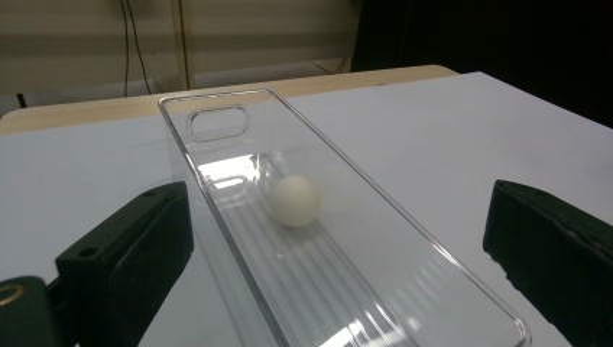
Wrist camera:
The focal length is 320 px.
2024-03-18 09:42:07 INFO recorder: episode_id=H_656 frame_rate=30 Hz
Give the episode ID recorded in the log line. The episode ID is H_656.
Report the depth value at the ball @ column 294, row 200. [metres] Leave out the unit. 0.232
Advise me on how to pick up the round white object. Close the fingers gently around its sides so that it doesn't roll away.
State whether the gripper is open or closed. It is open.
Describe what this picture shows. A white ball sits in a clear plastic container on a white-topped table, with dark gripper fingers at the left and right edges of the view.
